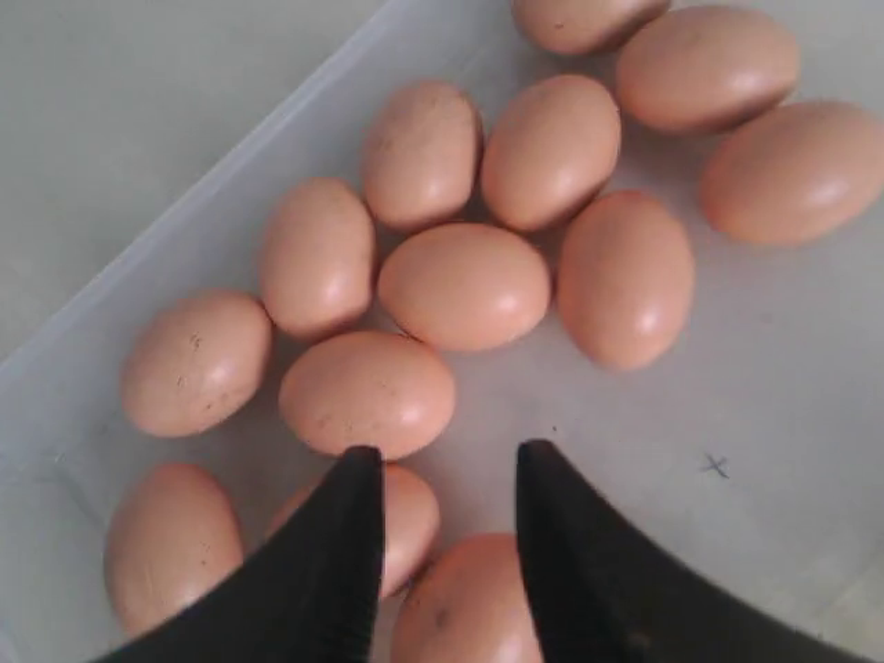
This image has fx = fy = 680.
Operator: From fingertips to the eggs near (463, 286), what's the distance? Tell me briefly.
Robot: The straight-line distance between the gripper tips and the eggs near (463, 286) is 10.0 cm.
